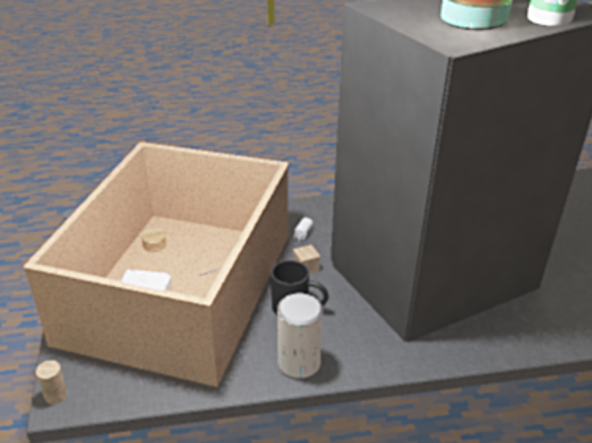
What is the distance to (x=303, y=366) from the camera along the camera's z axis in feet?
3.29

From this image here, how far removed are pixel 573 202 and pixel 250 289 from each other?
0.75 meters

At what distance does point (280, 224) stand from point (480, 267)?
36.7 cm

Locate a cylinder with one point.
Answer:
(51, 382)

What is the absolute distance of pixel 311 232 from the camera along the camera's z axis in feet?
4.38

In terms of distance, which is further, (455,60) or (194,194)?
(194,194)

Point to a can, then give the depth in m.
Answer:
[475,7], 0.865 m

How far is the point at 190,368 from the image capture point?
39.26 inches

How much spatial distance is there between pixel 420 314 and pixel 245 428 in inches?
30.95

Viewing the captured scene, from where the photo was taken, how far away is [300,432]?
1.66 meters

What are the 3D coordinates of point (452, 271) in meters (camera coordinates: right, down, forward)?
(0.241, 0.079, 1.045)

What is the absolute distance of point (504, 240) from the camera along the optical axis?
1069 millimetres

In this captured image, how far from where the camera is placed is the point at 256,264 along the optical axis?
1.12 m

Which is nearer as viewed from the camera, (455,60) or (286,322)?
(455,60)

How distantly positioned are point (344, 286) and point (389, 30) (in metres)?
0.48

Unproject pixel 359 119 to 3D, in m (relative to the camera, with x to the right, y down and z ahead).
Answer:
(0.095, -0.156, 1.025)

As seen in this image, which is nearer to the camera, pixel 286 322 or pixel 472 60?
pixel 472 60

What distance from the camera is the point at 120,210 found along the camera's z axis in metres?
1.22

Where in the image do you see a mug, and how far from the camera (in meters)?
(292, 275), 1.153 meters

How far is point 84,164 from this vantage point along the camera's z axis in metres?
2.74
